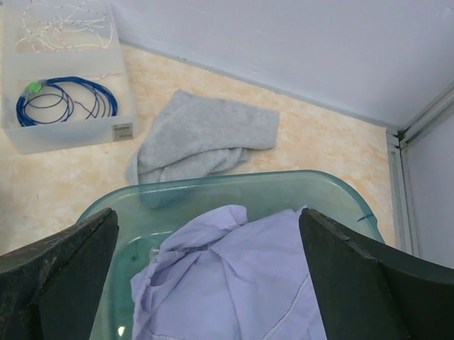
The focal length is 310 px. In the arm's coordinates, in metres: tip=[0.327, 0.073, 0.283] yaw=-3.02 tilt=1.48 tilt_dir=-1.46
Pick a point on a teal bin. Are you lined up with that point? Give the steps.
Teal bin: at (154, 207)
Going straight down, the gripper lands at: (176, 302)
Offset right in the image ≈ -0.034 m
Offset up in the image ≈ 0.112 m
Image right, in the arm's axes = (cos(yaw), sin(yaw)) = (cos(-3.02), sin(-3.02)) = (-0.993, -0.121)
Image up, in the arm's axes = (-sin(yaw), cos(yaw)) = (0.121, -0.993)
Move = offset right * image right + offset up * image up = -0.034 * (-0.993, -0.121) + 0.112 * (0.121, -0.993) = (0.047, -0.107) m
Target = tip + move = (0.327, 0.073) + (0.047, -0.107) = (0.374, -0.034) m
Distance to move = sqrt(0.047^2 + (-0.107)^2) = 0.117 m
Lined up (within 0.02 m)? 0.117 >= 0.02, so no
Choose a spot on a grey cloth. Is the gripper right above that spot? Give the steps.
Grey cloth: at (206, 129)
Going straight down, the gripper lands at: (176, 302)
Offset right in the image ≈ 0.028 m
Offset up in the image ≈ 0.251 m
Image right, in the arm's axes = (cos(yaw), sin(yaw)) = (cos(-3.02), sin(-3.02)) = (-0.993, -0.121)
Image up, in the arm's axes = (-sin(yaw), cos(yaw)) = (0.121, -0.993)
Move = offset right * image right + offset up * image up = 0.028 * (-0.993, -0.121) + 0.251 * (0.121, -0.993) = (0.003, -0.253) m
Target = tip + move = (0.327, 0.073) + (0.003, -0.253) = (0.330, -0.180) m
Distance to move = sqrt(0.003^2 + (-0.253)^2) = 0.253 m
Lined up (within 0.02 m)? 0.253 >= 0.02, so no
